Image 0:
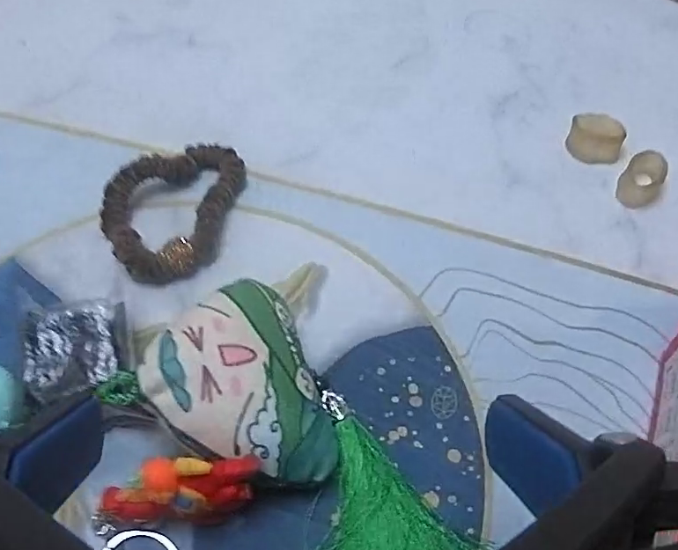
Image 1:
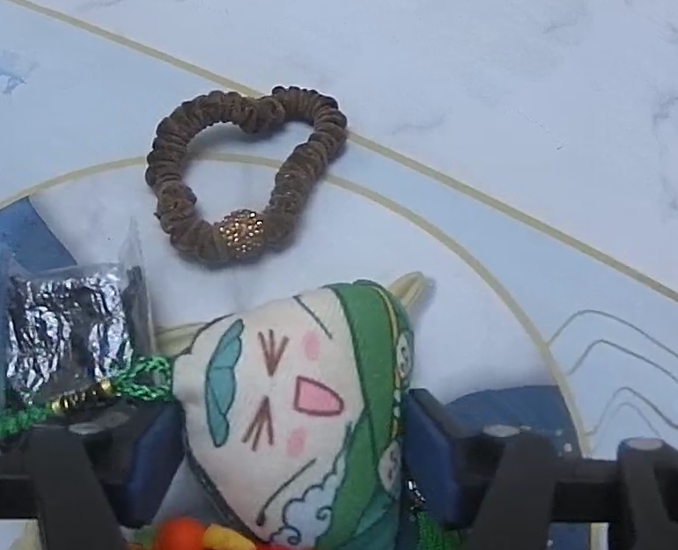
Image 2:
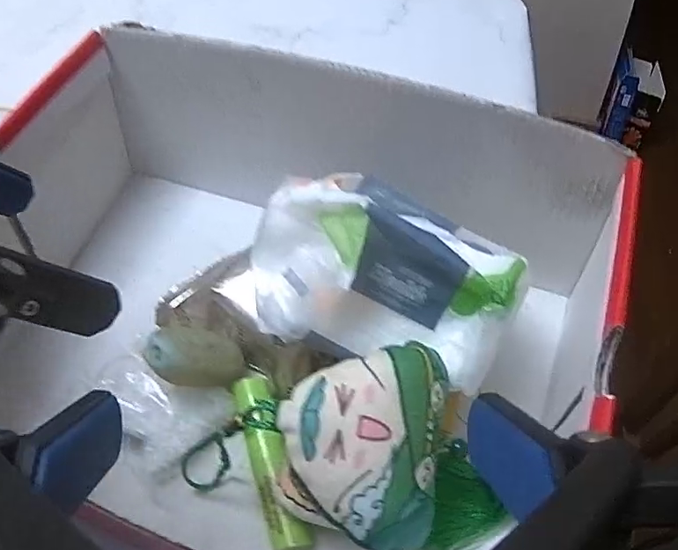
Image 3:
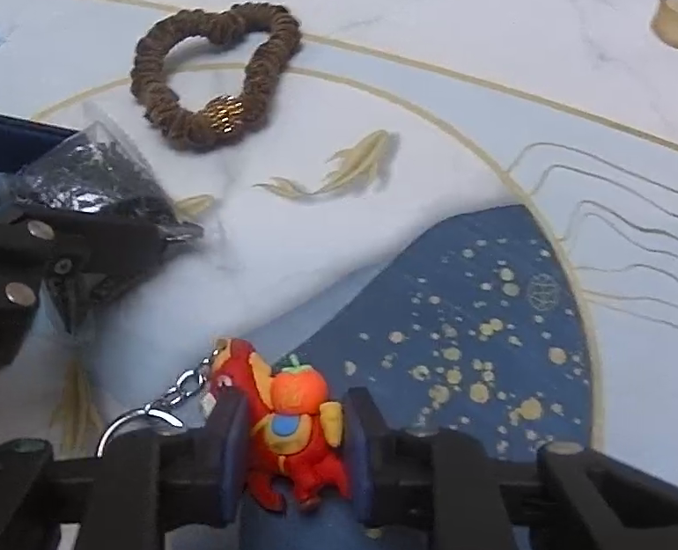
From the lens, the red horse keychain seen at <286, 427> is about 142 millimetres away.
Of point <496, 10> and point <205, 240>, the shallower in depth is point <205, 240>.
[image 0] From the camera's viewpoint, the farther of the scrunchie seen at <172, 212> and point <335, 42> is point <335, 42>.
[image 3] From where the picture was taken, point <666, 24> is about 274 millimetres away.
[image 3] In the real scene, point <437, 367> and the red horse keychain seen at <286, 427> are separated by 69 millimetres, point to point.
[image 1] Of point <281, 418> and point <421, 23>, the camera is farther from point <421, 23>.
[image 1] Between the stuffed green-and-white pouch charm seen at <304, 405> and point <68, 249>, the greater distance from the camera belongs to point <68, 249>.
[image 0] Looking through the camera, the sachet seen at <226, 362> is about 211 millimetres away.
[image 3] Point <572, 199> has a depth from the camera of 229 millimetres.
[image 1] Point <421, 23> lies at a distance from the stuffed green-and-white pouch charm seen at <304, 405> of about 210 millimetres.
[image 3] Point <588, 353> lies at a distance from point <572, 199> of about 61 millimetres.
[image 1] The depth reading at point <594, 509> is 87 millimetres.
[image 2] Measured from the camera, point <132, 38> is 317 millimetres away.
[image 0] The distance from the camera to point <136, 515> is 206 millimetres.
